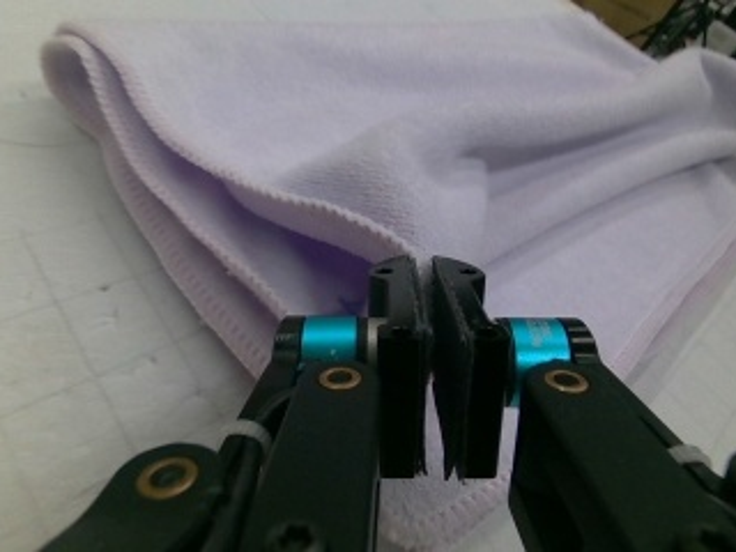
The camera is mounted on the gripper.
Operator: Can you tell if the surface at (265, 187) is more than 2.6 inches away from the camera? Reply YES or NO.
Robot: YES
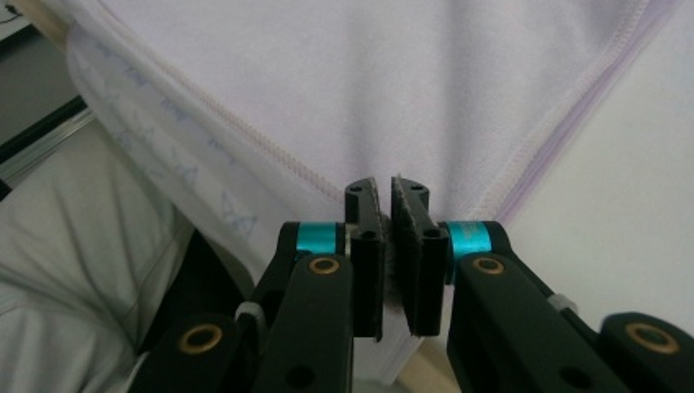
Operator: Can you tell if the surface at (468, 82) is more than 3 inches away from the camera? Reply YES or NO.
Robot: YES
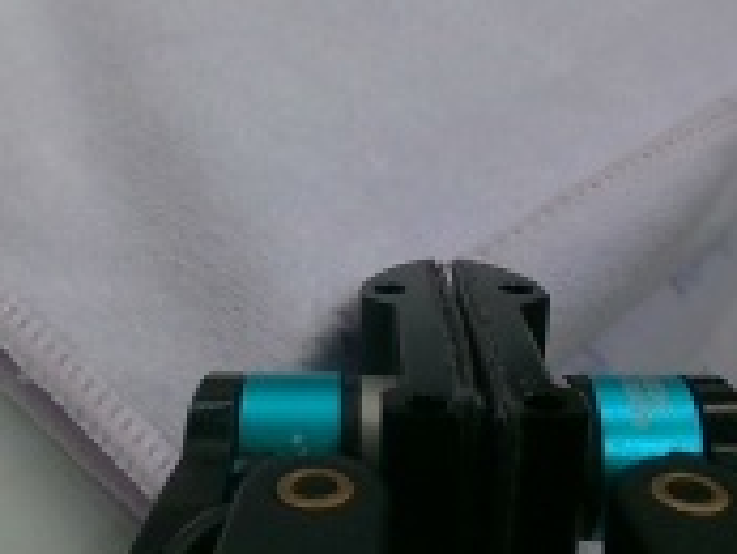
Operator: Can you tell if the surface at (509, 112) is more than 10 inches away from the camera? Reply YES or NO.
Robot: NO
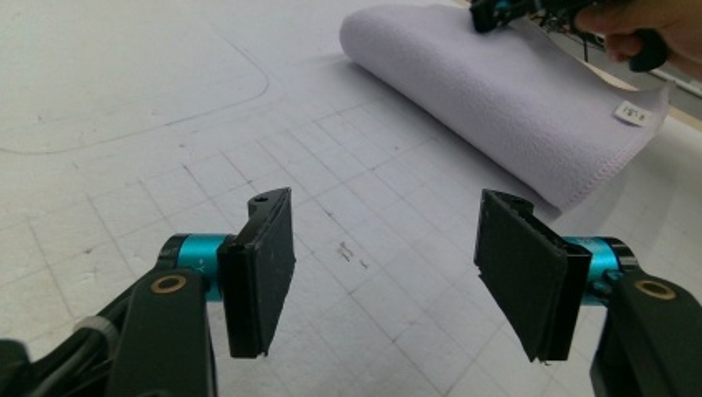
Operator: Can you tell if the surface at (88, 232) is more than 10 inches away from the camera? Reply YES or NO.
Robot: NO
